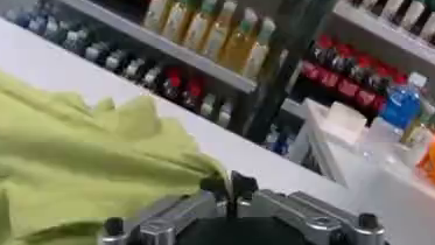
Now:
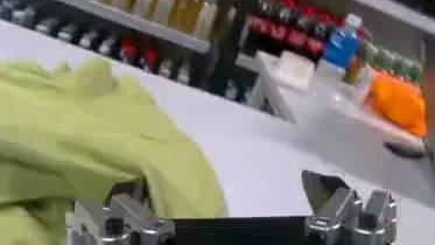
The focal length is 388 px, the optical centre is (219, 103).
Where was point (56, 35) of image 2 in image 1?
[104, 61]
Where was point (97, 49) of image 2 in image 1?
[142, 78]
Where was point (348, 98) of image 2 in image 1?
[401, 160]
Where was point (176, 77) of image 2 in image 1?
[218, 115]
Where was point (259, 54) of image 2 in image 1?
[307, 101]
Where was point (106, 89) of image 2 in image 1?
[149, 132]
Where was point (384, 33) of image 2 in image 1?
out of view
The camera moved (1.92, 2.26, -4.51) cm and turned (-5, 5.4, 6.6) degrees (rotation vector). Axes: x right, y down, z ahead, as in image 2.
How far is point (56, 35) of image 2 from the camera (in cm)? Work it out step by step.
Same point in image 1: (104, 61)
Lens distortion: small
With the camera's turn undone = (104, 61) rotated by (5, -5.4, -6.6) degrees = (55, 41)
Disparity in y = 41 - 35 = 6 px, too small to triangulate
Depth ≈ 134.6 cm
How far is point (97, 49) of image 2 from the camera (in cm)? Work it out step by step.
Same point in image 1: (142, 78)
Lens distortion: small
With the camera's turn undone = (142, 78) rotated by (5, -5.4, -6.6) degrees = (98, 54)
Disparity in y = 54 - 49 = 5 px, too small to triangulate
Depth ≈ 134.1 cm
